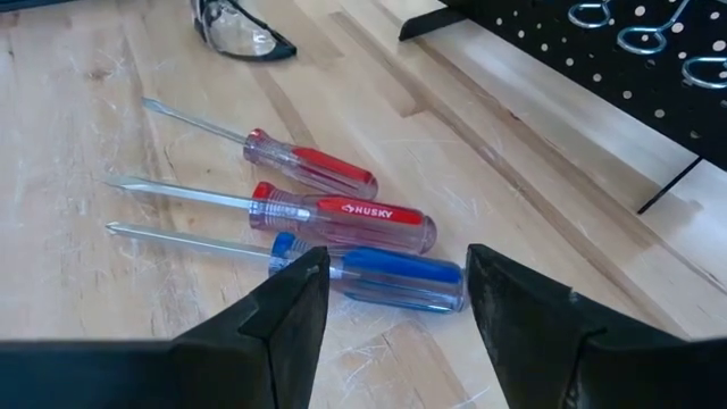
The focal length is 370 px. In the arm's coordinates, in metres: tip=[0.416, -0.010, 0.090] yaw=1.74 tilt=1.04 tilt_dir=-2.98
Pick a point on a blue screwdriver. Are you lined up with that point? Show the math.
Blue screwdriver: pixel (386, 278)
Going straight down, the gripper lands at: (381, 361)
Gap right in the picture ≈ 0.003 m
Gap up in the picture ≈ 0.033 m
Picture right, in the arm's axes = (cos(yaw), sin(yaw)) = (cos(1.74), sin(1.74)) = (-0.168, 0.986)
Picture up, in the arm's axes = (-sin(yaw), cos(yaw)) = (-0.986, -0.168)
Move = gap right · picture right + gap up · picture up = 0.003 · (-0.168, 0.986) + 0.033 · (-0.986, -0.168) = (-0.033, -0.003) m
Target = tip + move = (0.416, -0.010) + (-0.033, -0.003) = (0.383, -0.013) m
Length of the move = √((-0.033)² + (-0.003)²) = 0.033 m
Lined up (within 0.02 m)? 0.033 ≥ 0.02, so no
